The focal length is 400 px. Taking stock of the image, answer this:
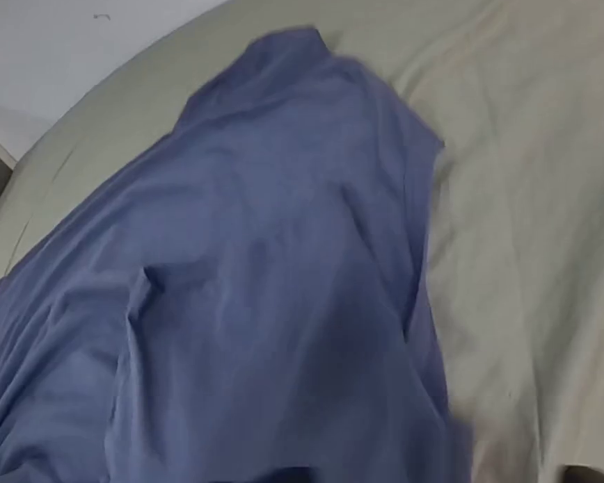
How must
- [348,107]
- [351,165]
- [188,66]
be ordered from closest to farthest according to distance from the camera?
[351,165], [348,107], [188,66]

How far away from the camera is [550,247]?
6.90 inches

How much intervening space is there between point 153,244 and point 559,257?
29.5cm

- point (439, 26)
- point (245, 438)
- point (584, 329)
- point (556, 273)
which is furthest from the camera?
point (439, 26)

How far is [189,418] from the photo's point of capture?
227 millimetres

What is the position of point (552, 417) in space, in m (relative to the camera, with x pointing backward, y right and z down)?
(-0.128, 0.101, 0.073)

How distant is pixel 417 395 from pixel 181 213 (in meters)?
0.24

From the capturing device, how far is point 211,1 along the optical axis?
0.97 metres

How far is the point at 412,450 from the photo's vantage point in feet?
0.55

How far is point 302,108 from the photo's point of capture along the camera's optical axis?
0.33 m

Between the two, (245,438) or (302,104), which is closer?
(245,438)

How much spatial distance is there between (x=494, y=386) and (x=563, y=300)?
5.5cm

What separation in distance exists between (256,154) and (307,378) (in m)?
0.18

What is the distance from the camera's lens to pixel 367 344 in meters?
0.21

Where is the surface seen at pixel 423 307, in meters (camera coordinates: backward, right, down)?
(-0.186, 0.059, 0.032)

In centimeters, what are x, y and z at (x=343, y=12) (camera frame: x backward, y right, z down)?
(-50.0, 3.5, -31.8)

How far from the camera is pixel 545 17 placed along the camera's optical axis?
320 millimetres

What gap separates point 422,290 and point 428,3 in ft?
1.33

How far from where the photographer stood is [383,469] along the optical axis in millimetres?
163

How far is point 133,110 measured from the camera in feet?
2.09

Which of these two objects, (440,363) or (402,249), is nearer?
(440,363)

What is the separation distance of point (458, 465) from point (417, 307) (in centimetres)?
8.0

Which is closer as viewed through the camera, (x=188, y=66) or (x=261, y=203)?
(x=261, y=203)
